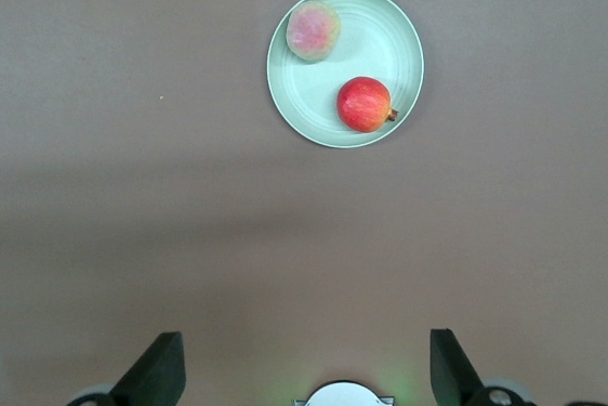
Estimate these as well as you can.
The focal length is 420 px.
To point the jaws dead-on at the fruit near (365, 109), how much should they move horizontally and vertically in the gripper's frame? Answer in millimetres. Right: 56 millimetres; up: 113 millimetres
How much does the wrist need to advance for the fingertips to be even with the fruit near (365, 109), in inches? About 16.3 inches
